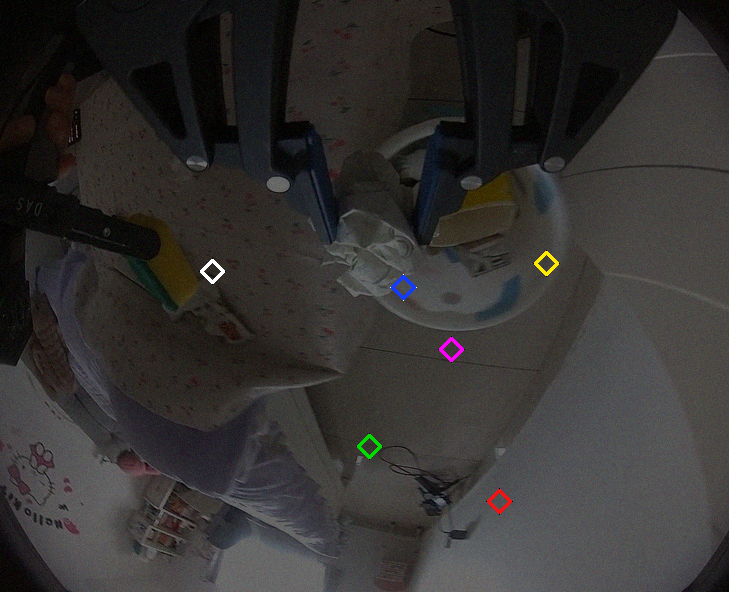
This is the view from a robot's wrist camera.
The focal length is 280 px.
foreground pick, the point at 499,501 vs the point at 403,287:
The point at 403,287
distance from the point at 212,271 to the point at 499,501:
97.4 cm
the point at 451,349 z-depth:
69.5 cm
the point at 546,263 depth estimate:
21.3 cm
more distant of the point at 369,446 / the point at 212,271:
The point at 369,446
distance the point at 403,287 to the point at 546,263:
14.2 cm
